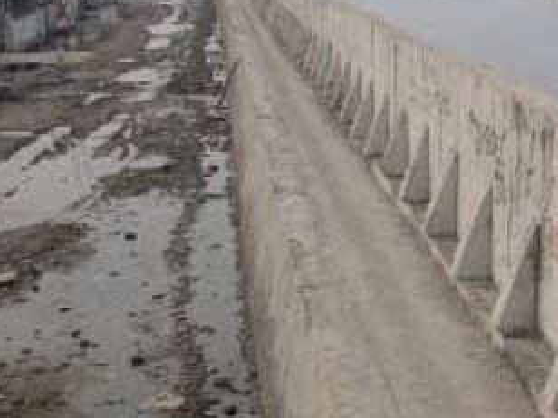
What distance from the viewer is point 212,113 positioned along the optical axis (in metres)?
37.1

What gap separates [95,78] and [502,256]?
3647 cm

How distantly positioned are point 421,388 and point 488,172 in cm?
299

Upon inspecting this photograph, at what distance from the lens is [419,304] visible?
39.3 feet

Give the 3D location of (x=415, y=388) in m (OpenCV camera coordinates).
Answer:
(1.13, 1.48, 9.78)

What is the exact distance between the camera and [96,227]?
2300cm

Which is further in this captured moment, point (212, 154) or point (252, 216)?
point (212, 154)

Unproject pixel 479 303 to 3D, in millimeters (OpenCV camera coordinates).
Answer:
(1933, 913, 11399)

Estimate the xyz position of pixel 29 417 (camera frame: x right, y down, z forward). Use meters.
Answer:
(-2.81, 2.36, 13.99)

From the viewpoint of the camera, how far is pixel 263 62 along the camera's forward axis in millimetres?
35357

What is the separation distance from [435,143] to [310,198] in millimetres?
2764

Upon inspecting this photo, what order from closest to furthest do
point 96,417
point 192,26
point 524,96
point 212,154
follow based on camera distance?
1. point 524,96
2. point 96,417
3. point 212,154
4. point 192,26

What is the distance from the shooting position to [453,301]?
12.0 metres

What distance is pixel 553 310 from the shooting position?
978 centimetres

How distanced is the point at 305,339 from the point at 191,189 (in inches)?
617

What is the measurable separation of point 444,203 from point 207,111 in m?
24.3

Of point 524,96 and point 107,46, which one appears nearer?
point 524,96

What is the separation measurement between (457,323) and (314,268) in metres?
2.12

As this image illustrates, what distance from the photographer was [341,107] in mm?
25057

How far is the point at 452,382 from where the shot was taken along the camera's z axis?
988 cm

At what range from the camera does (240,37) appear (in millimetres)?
40963

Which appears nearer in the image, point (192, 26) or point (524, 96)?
point (524, 96)

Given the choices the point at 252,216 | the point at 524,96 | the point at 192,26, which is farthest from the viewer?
the point at 192,26
